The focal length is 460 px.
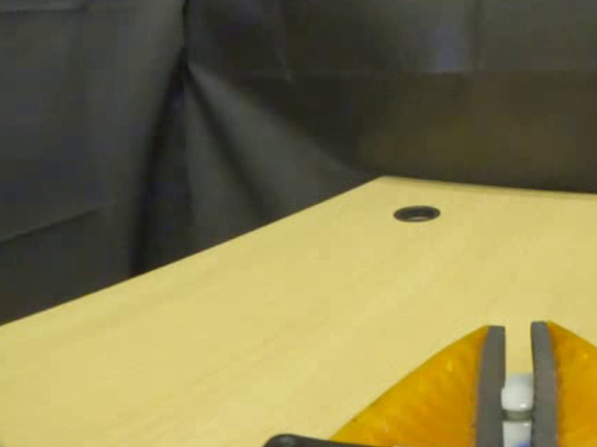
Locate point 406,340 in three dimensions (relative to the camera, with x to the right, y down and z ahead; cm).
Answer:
(6.9, 9.6, 31.4)

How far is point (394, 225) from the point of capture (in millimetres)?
557

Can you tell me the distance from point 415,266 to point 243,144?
0.514 metres

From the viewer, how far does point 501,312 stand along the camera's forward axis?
1.052 feet

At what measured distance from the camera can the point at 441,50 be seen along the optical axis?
581mm

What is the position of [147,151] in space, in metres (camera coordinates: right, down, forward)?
(-0.287, -0.124, 0.793)

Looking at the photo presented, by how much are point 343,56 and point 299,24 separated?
10.9cm

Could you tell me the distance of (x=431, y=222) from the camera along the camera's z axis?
21.43 inches

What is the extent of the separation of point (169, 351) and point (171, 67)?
2.002ft

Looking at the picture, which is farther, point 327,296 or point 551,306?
point 327,296

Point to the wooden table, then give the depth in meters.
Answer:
(285, 320), 0.374 meters

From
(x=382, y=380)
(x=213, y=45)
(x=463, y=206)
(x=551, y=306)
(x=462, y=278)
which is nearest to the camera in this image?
(x=382, y=380)

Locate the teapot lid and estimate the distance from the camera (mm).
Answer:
(518, 402), 90 mm

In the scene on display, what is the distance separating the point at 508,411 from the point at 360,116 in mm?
698

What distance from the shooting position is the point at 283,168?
86.2cm

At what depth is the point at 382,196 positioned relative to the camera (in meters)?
0.695

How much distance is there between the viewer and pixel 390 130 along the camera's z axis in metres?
0.717

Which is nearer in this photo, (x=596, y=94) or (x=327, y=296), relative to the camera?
(x=327, y=296)

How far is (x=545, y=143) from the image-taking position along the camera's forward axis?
0.551 metres
